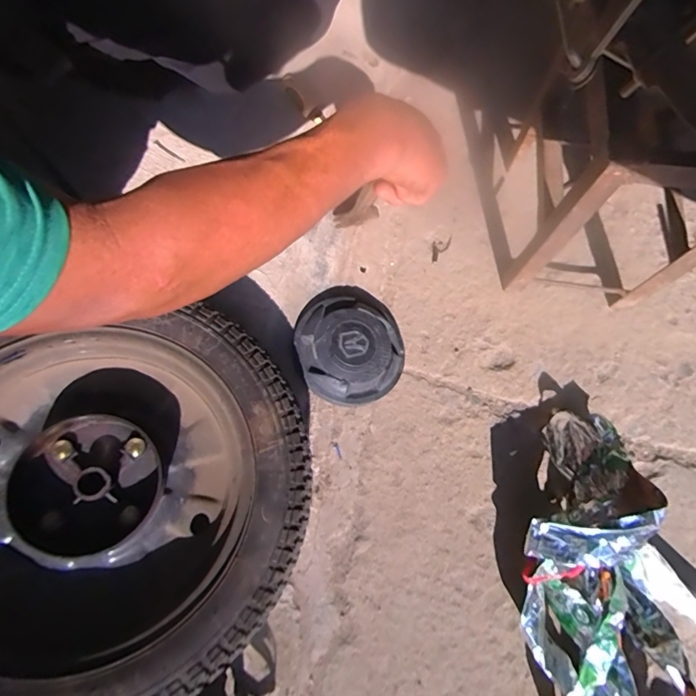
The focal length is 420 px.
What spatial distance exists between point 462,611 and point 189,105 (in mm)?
815

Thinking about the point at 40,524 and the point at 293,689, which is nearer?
the point at 40,524

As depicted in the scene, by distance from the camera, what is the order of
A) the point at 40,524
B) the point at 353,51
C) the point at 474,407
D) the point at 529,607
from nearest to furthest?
1. the point at 40,524
2. the point at 529,607
3. the point at 474,407
4. the point at 353,51

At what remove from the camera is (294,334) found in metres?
0.60

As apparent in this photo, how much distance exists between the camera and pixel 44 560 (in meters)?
0.42

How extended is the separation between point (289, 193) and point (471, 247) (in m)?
0.50

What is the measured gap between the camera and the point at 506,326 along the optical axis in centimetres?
66.7

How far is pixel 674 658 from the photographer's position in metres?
0.45

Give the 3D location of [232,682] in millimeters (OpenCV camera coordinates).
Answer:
(-135, 392, 487)

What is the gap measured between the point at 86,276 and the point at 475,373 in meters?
0.54

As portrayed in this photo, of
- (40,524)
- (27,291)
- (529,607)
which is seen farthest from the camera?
(529,607)

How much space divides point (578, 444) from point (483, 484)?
136 millimetres

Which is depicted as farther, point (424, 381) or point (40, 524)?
point (424, 381)

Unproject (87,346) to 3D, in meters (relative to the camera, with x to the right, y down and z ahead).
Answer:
(-0.289, -0.002, 0.462)

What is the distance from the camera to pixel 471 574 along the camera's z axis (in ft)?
1.79

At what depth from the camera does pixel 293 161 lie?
28.8cm

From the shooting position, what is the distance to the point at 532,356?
2.126ft

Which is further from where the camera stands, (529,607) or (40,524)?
(529,607)

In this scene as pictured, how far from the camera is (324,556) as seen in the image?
0.54 metres

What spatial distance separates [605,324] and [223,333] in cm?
59.3

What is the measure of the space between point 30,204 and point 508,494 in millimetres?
599

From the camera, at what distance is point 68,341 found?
1.481ft

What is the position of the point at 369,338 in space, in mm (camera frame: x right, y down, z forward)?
(30, -14, 598)
